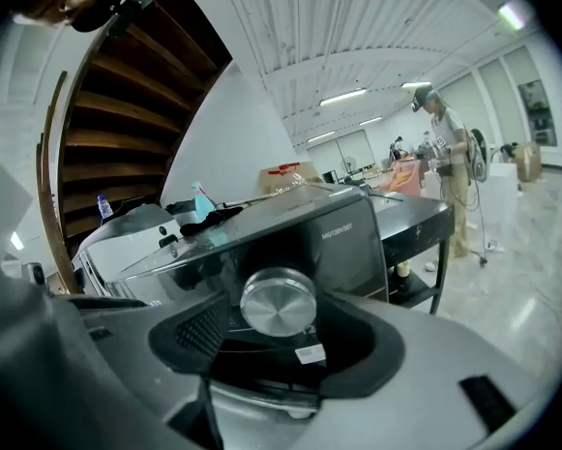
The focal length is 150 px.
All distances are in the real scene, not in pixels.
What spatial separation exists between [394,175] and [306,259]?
3216mm

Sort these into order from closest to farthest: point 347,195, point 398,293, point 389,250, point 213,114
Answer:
point 347,195
point 389,250
point 398,293
point 213,114

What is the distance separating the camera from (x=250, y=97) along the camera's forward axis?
4.353 ft

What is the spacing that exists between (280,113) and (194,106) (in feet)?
8.575

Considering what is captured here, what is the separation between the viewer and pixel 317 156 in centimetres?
635.8

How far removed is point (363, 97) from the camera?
3.135 m

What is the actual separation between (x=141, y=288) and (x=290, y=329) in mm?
207

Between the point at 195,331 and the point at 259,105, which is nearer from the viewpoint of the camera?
the point at 195,331

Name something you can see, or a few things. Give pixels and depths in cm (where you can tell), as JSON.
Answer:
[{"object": "round brushed-metal dial", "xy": [279, 305], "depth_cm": 10.9}, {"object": "small white sticker", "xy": [310, 355]}]

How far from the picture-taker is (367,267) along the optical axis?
0.399ft

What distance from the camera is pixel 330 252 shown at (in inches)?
4.70

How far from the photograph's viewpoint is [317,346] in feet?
0.459

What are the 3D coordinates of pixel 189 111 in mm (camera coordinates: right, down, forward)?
(-1000, -1251, 1183)

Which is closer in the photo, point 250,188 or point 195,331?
point 195,331

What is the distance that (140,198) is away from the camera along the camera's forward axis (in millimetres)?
1337

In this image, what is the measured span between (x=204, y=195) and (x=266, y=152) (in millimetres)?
1199

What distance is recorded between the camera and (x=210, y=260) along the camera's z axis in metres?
0.126

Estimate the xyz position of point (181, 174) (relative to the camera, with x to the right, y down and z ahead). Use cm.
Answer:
(-118.6, -59.9, 147.1)
